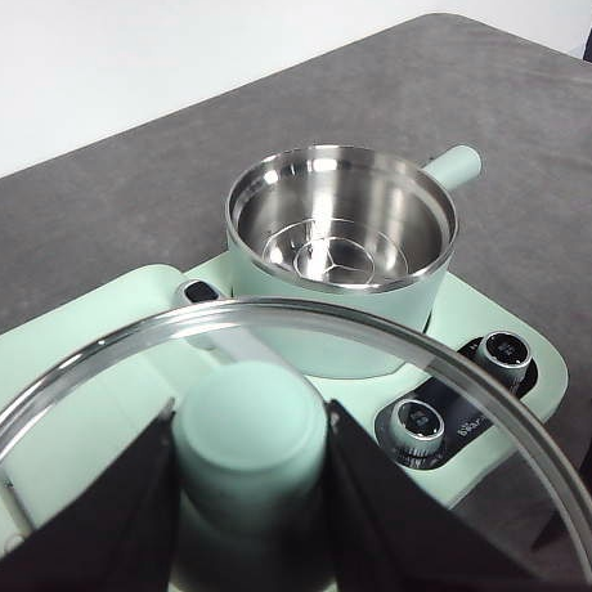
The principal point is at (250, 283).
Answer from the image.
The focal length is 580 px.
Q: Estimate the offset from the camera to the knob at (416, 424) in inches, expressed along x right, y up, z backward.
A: (4.0, -3.3, -14.0)
